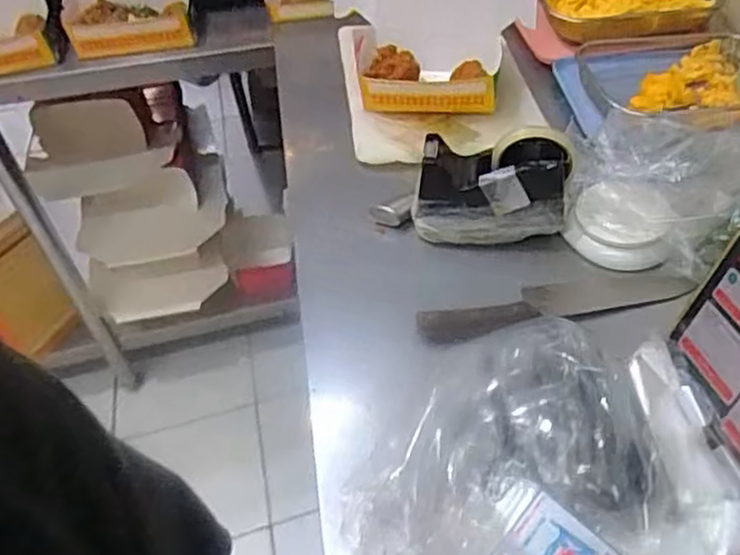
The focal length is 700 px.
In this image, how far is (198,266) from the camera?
181.1cm

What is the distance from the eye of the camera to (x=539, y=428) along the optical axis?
0.559 m

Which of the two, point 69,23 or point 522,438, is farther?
point 69,23

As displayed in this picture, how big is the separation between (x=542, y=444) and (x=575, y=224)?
0.957 feet

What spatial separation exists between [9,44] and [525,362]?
1.053m

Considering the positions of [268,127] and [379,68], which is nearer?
[379,68]

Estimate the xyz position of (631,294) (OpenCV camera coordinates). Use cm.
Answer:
(27.3, 1.9, 70.4)

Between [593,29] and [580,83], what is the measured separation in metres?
0.101

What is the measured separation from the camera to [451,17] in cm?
110.4

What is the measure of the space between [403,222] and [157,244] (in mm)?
1012

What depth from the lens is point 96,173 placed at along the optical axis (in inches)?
63.48

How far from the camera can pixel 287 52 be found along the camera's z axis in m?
1.239

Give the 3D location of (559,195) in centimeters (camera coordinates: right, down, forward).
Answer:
(19.9, -8.6, 71.5)

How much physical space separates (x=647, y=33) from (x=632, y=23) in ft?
0.107

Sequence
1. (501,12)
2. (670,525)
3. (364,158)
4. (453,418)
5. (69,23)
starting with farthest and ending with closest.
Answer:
1. (69,23)
2. (501,12)
3. (364,158)
4. (453,418)
5. (670,525)

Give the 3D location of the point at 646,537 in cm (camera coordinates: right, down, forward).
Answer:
(20.5, 19.4, 51.0)

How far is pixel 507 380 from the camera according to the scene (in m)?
0.600

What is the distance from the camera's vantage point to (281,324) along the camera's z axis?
1.931 metres

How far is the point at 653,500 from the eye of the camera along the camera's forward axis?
1.715 feet

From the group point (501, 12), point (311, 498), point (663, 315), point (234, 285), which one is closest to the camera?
point (663, 315)

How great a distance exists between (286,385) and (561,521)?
135.3 cm

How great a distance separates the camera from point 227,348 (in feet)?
6.449

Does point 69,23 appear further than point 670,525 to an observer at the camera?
Yes
